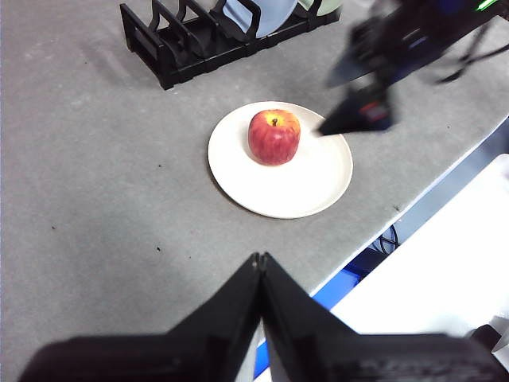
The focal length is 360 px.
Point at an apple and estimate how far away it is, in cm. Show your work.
Location: (274, 129)
Edge pixels: (274, 109), (274, 165)
Apparent size = 165 − 109 = 56 px
Actual size ≈ 7.5 cm
Distance from the camera = focal length × actual size / apparent size = 360 × 7.5 / 56 = 48.2 cm
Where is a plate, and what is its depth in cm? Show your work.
Location: (297, 189)
Edge pixels: (215, 127), (343, 192)
Apparent size = √((343 − 215)² + (192 − 127)²) = 144 px
Actual size ≈ 19.9 cm
Distance from the camera = focal length × actual size / apparent size = 360 × 19.9 / 144 = 49.7 cm
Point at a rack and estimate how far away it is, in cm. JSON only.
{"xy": [189, 48], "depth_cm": 54.5}
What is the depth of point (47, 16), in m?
0.628
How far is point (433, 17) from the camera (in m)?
0.328
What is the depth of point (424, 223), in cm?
51.6
